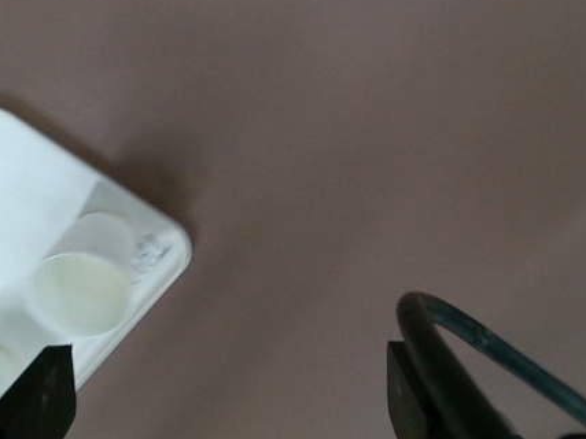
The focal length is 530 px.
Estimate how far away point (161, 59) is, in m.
0.408
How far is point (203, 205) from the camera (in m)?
0.458
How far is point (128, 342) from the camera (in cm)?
51.0
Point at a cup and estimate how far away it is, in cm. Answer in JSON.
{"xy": [77, 295], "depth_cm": 38.2}
